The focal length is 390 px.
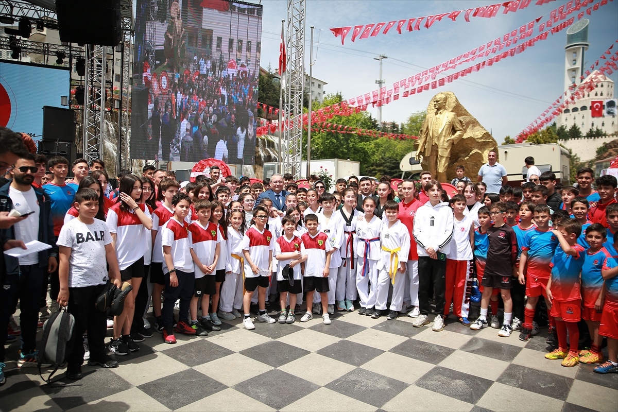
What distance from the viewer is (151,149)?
13383 millimetres

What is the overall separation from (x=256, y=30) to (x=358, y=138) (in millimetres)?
22640

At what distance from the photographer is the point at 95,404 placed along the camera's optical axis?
2.79m

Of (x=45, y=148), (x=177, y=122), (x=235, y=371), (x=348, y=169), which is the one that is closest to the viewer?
(x=235, y=371)

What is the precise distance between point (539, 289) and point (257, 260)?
3.22 m

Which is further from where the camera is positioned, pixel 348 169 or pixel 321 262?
pixel 348 169

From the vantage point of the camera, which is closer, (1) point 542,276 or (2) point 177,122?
(1) point 542,276

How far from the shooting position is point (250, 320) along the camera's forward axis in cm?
456

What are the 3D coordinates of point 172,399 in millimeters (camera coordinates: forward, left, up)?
(2869, 1013, -1437)

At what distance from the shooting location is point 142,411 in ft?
8.89

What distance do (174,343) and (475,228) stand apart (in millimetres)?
3765

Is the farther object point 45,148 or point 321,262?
point 45,148

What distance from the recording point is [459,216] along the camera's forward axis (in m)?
4.90

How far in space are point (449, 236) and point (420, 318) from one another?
105 cm

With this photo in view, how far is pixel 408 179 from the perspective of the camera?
5.35 meters

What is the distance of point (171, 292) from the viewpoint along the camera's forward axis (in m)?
4.00

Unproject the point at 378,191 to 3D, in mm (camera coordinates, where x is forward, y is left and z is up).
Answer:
(5539, -991, 203)

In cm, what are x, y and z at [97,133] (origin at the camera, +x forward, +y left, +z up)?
(1301, 712, 243)

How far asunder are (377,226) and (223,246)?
6.70 ft

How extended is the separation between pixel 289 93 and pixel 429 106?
5.37 metres

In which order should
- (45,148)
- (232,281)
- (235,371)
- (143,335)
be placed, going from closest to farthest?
(235,371)
(143,335)
(232,281)
(45,148)

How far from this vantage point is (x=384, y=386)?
3.15 meters

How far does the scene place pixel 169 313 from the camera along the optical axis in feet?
13.3
